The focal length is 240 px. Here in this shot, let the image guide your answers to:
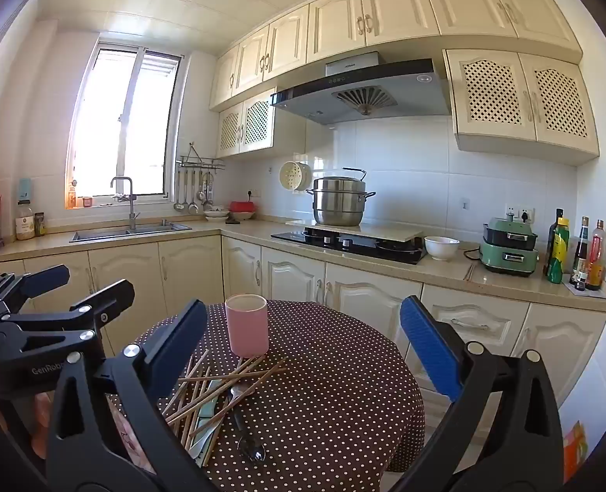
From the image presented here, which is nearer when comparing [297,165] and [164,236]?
[164,236]

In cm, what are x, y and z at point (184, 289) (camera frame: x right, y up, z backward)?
(-72.6, -27.6, -133.1)

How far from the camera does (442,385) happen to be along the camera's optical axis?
69 millimetres

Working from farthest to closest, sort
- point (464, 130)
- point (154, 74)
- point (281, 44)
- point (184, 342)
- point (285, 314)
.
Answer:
point (154, 74)
point (281, 44)
point (464, 130)
point (285, 314)
point (184, 342)

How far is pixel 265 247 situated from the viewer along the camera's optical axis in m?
1.223

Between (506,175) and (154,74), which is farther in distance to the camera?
(154,74)

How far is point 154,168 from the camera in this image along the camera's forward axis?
1.618 m

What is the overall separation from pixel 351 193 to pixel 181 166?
4.584ft

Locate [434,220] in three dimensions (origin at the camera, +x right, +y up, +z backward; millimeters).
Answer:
(722, 134, -1174)

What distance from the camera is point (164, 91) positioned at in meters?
1.493

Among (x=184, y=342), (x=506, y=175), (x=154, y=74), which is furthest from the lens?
(x=154, y=74)

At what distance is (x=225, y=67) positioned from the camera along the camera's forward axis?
1553mm

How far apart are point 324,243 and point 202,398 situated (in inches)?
36.00

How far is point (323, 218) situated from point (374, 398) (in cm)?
98.0

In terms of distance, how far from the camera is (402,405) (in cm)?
29.6

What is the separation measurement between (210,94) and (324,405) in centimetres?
229.7

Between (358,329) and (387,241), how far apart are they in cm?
66.3

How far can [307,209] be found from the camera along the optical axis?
1755mm

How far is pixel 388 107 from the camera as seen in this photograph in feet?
3.678

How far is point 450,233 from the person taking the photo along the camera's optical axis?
112.2cm

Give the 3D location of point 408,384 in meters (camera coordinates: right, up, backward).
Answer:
(0.186, -0.249, -0.346)

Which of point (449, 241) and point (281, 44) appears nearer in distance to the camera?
point (449, 241)

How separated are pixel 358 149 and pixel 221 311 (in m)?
1.267
